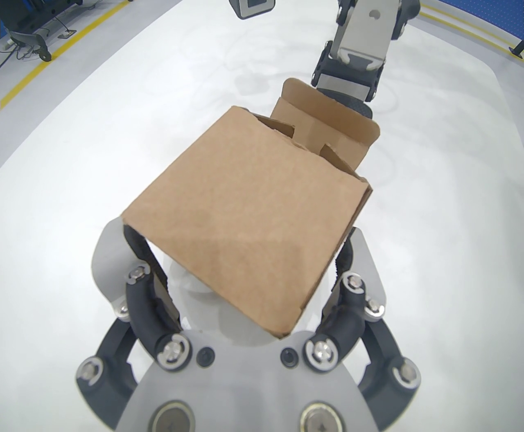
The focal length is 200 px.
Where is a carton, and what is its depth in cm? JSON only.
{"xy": [249, 221], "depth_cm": 8.2}
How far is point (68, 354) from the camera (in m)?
0.121
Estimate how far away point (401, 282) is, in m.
0.159
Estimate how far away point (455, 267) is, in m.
0.168
